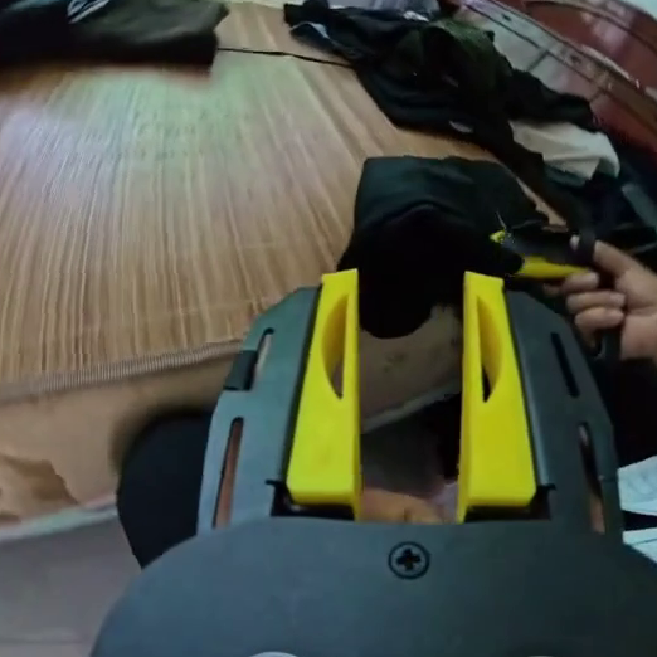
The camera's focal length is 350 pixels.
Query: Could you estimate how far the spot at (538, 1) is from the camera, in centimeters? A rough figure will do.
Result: 109 cm.
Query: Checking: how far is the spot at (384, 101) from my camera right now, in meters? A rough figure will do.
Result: 0.65 m.
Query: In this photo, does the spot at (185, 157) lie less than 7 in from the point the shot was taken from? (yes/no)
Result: No.
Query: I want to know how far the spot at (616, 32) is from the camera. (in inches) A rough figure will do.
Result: 32 in.
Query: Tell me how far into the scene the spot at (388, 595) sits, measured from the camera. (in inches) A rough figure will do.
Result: 2 in.
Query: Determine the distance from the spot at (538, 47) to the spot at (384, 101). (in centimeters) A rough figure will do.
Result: 120 cm.
